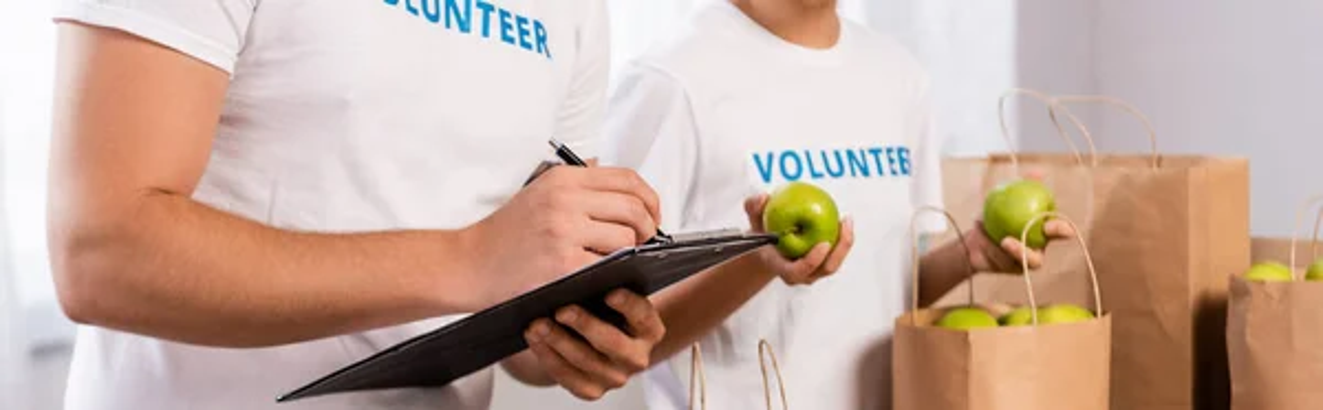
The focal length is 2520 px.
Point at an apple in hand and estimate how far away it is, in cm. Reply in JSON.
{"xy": [801, 219], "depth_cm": 218.1}
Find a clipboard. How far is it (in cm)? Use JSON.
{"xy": [532, 305], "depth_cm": 160.4}
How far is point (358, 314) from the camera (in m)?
1.616
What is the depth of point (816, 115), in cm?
241.3
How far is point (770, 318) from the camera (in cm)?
237.6
